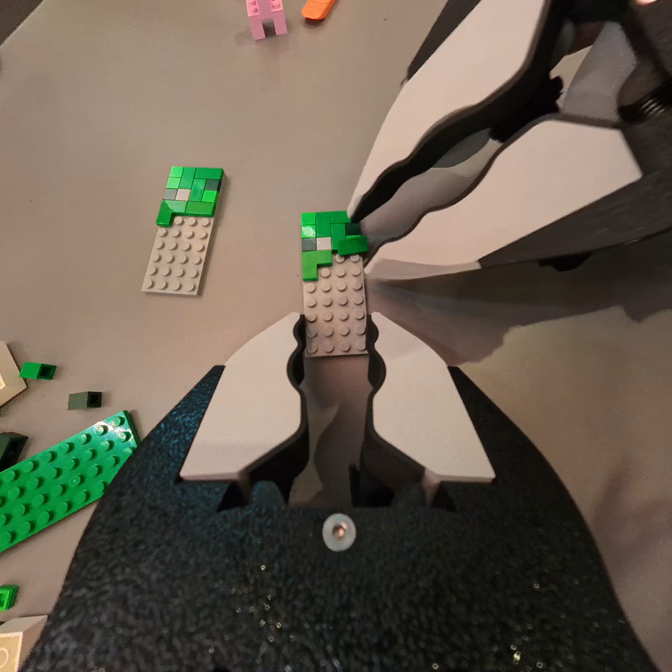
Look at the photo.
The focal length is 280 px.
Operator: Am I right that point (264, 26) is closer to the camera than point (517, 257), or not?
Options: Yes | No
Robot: No
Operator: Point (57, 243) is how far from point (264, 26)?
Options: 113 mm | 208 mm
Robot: 208 mm
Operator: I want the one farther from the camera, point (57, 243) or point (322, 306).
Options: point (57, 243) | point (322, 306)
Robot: point (57, 243)
